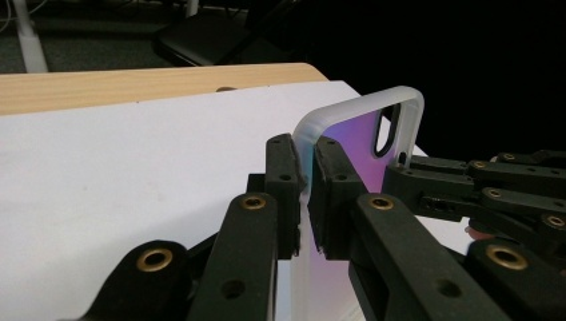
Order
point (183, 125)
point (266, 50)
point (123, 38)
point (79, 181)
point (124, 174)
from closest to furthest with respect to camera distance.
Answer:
1. point (79, 181)
2. point (124, 174)
3. point (183, 125)
4. point (266, 50)
5. point (123, 38)

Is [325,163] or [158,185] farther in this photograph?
[158,185]

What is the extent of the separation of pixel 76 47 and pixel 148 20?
0.54 m

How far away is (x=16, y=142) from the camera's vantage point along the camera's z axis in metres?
0.26

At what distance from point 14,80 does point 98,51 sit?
4.353 feet

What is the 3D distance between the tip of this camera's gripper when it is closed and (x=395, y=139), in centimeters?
5.9

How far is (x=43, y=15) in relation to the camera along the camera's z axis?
4.824 ft

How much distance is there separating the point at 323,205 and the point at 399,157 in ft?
0.27

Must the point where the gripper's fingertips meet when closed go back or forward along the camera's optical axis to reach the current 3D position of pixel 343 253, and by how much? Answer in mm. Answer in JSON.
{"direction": "back", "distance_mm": 26}

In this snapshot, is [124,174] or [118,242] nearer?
[118,242]

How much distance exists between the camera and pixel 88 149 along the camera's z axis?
284 mm

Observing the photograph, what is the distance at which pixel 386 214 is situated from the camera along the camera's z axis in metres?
0.07

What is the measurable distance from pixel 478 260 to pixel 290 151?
60 mm

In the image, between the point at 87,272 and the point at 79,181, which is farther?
the point at 79,181

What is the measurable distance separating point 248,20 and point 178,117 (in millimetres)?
1269

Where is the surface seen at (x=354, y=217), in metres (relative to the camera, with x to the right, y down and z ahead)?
(0.019, 0.015, 0.077)

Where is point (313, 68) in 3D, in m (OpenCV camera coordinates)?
(0.066, -0.196, 0.620)

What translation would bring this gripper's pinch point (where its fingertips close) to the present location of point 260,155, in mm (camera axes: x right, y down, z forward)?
(-36, -8, 246)

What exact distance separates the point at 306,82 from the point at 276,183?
1.545 feet

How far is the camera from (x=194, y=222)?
0.881 ft

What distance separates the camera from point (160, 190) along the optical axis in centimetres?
28.0

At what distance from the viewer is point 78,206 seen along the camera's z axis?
0.798ft

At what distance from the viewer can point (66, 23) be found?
149.2 centimetres

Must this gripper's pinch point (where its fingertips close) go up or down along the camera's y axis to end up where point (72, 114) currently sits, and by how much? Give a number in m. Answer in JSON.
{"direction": "up", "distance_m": 0.051}

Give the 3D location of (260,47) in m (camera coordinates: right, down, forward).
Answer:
(-0.076, -0.400, 1.027)

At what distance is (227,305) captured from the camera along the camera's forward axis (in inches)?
1.86

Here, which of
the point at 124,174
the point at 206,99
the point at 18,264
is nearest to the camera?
the point at 18,264
